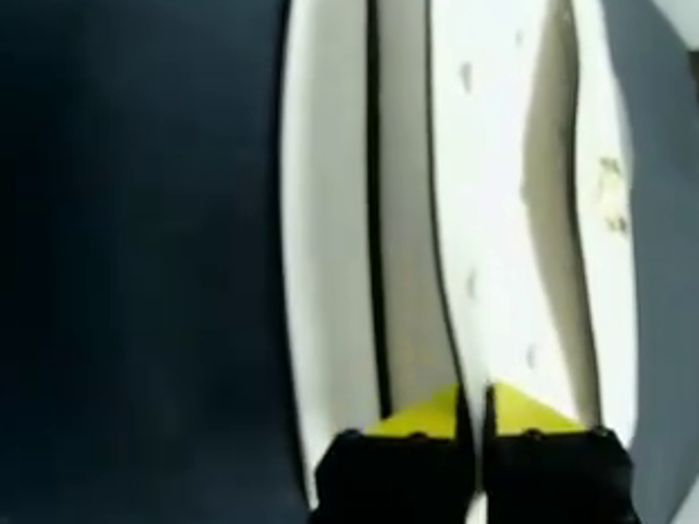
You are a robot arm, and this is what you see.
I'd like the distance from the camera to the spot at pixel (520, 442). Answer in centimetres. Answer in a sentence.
The z-distance from the camera to the spot at pixel (520, 442) is 7.6 centimetres.
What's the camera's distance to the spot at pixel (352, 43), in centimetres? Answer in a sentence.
Looking through the camera, the spot at pixel (352, 43) is about 14.3 centimetres away.
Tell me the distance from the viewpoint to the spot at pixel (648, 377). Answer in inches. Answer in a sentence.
The distance between the lens and the spot at pixel (648, 377) is 12.0 inches.
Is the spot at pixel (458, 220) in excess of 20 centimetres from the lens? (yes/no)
No.
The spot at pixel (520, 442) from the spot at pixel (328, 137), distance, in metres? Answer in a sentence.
Between the spot at pixel (520, 442) and the spot at pixel (328, 137), the distance is 0.100 metres.
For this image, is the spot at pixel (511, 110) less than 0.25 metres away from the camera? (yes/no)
Yes.
